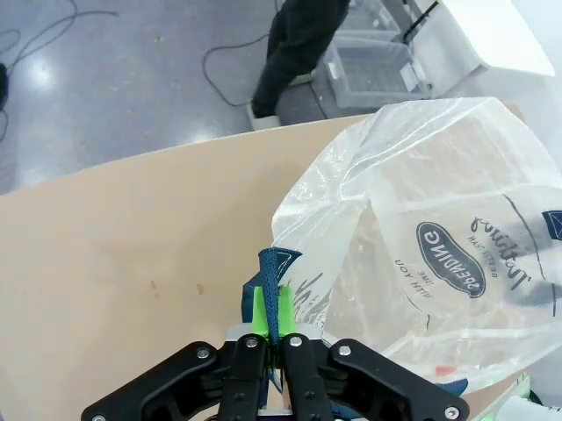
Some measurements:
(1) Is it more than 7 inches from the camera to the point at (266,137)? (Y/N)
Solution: Y
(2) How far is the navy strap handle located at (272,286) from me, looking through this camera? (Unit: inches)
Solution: 5.0
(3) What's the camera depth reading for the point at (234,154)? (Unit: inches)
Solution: 16.4
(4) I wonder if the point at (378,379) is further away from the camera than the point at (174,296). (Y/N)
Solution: N
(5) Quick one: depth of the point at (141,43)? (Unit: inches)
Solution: 53.2
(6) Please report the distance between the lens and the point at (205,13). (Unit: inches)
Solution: 57.9
